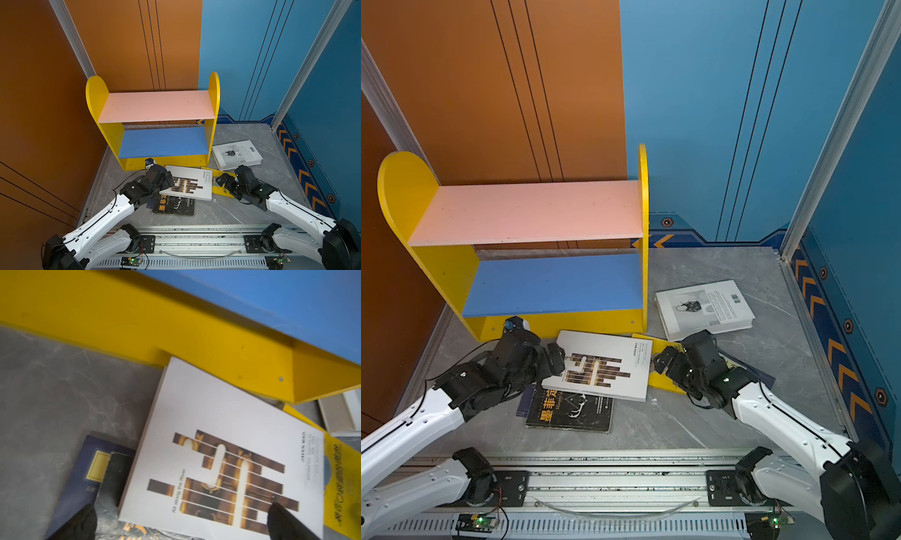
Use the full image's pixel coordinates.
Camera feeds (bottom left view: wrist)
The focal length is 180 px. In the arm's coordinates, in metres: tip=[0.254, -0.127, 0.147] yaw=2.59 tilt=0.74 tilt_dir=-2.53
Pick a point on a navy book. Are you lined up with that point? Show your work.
Navy book: pixel (89, 474)
Going straight down, the gripper lands at: (150, 486)
Error right in the image ≈ -0.060 m
Error up in the image ≈ 0.009 m
Image right, in the arm's axes = (cos(yaw), sin(yaw)) = (cos(2.59), sin(2.59)) = (-0.852, 0.524)
Image up, in the arm's axes = (-sin(yaw), cos(yaw)) = (-0.524, -0.852)
Move = error right × image right + error up × image up = -0.060 × (-0.852, 0.524) + 0.009 × (-0.524, -0.852) = (0.046, -0.039) m
Target = tip + move = (0.254, -0.127) + (0.046, -0.039) = (0.300, -0.166) m
Distance to move = √(0.046² + (-0.039)²) = 0.060 m
Lined up (within 0.02 m)? 0.060 ≥ 0.02, so no
